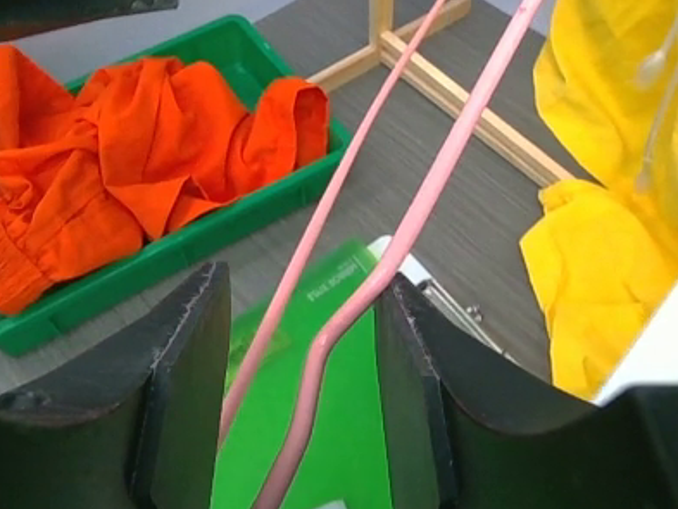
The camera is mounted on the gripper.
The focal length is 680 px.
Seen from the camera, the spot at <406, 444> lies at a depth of 11 centimeters.
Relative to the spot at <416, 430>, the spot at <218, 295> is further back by 4 centimeters.
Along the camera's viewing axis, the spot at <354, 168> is 68 centimeters out.
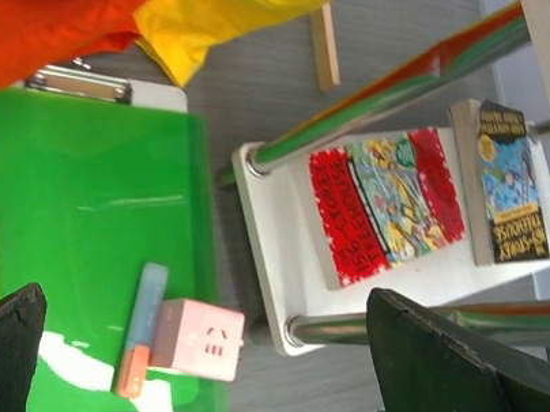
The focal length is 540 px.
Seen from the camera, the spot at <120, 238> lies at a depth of 47 centimeters.
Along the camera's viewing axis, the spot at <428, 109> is 77 centimeters out.
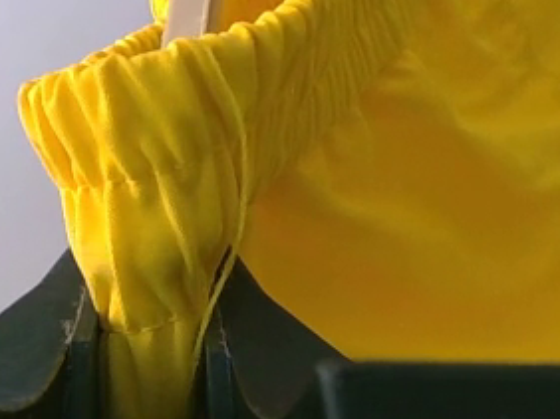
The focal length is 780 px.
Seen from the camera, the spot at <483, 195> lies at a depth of 22 centimeters.
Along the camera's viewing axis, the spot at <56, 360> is 8 centimeters out.
